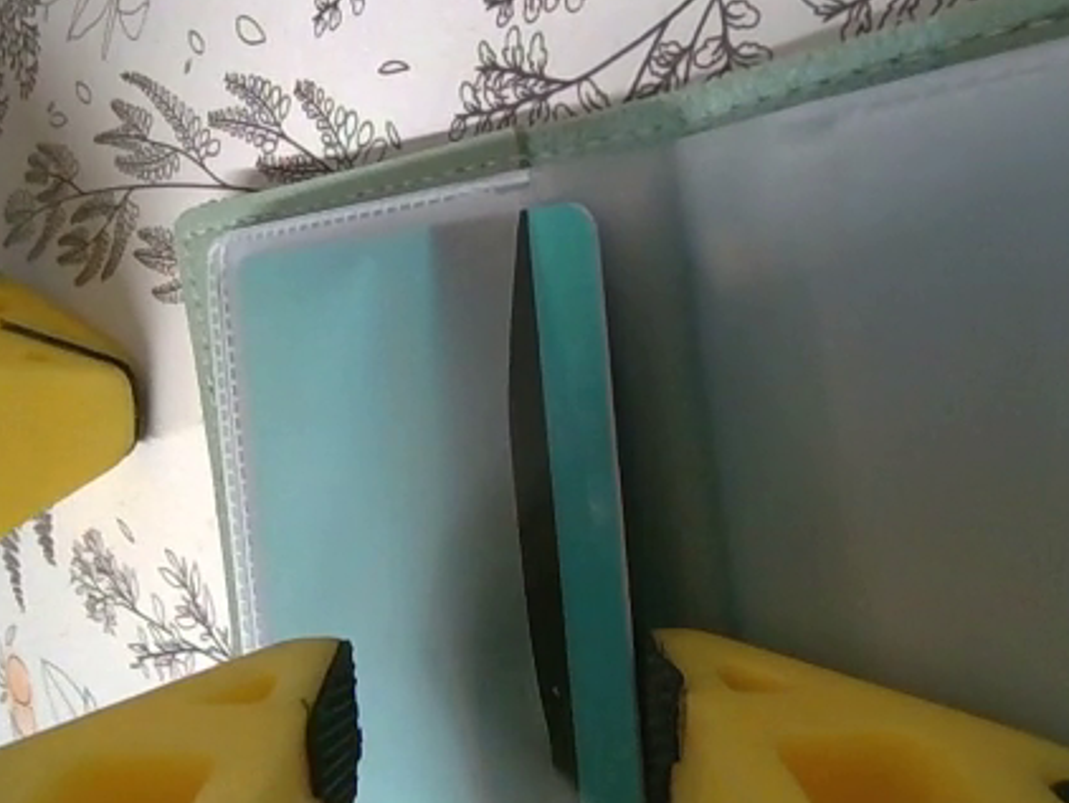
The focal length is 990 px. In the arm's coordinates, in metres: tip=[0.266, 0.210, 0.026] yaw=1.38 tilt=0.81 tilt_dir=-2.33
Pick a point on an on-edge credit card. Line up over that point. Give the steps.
On-edge credit card: at (581, 457)
Spot straight below the gripper: (542, 659)
Error right in the image ≈ 0.005 m
Error up in the image ≈ 0.021 m
Image right, in the arm's axes = (cos(yaw), sin(yaw)) = (cos(1.38), sin(1.38)) = (0.190, 0.982)
Image up, in the arm's axes = (-sin(yaw), cos(yaw)) = (-0.982, 0.190)
Move = error right × image right + error up × image up = 0.005 × (0.190, 0.982) + 0.021 × (-0.982, 0.190) = (-0.020, 0.009) m
Goal = tip + move = (0.266, 0.210) + (-0.020, 0.009) = (0.246, 0.219) m
Length of the move = √((-0.020)² + 0.009²) = 0.022 m
Lined up before the move (within 0.02 m)? 0.022 ≥ 0.02, so no
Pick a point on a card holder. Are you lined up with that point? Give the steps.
Card holder: at (936, 406)
Spot straight below the gripper: (542, 659)
Error right in the image ≈ 0.035 m
Error up in the image ≈ 0.027 m
Image right, in the arm's axes = (cos(yaw), sin(yaw)) = (cos(1.38), sin(1.38)) = (0.190, 0.982)
Image up, in the arm's axes = (-sin(yaw), cos(yaw)) = (-0.982, 0.190)
Move = error right × image right + error up × image up = 0.035 × (0.190, 0.982) + 0.027 × (-0.982, 0.190) = (-0.020, 0.040) m
Goal = tip + move = (0.266, 0.210) + (-0.020, 0.040) = (0.246, 0.250) m
Length of the move = √((-0.020)² + 0.040²) = 0.045 m
Lined up (within 0.02 m)? 0.045 ≥ 0.02, so no
